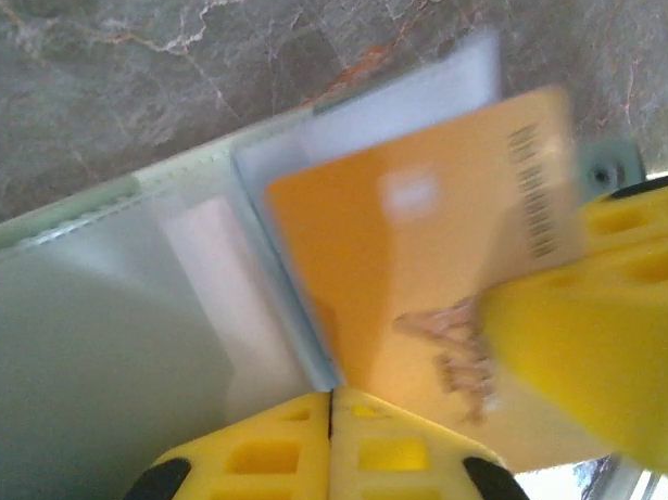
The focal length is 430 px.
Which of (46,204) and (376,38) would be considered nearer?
(46,204)

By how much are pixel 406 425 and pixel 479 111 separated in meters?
0.056

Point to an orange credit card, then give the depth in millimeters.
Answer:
(420,264), 86 millimeters

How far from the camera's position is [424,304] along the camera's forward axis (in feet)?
0.295

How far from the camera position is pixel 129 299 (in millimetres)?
77

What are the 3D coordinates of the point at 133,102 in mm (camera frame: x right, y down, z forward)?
(-39, -28, 81)

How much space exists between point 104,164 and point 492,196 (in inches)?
2.83

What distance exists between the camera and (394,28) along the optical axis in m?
0.130

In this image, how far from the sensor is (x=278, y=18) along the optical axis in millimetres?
104

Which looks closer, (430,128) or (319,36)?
(430,128)

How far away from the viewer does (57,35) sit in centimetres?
7.4

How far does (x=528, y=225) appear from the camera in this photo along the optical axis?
82 mm

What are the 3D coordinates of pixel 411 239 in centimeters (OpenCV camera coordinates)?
(1.5, -0.2, 8.4)

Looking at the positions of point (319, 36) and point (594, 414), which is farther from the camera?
point (319, 36)

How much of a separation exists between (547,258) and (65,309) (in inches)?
3.51

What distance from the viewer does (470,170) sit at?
0.078 meters

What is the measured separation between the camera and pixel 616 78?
0.798ft

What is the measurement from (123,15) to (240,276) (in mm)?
55
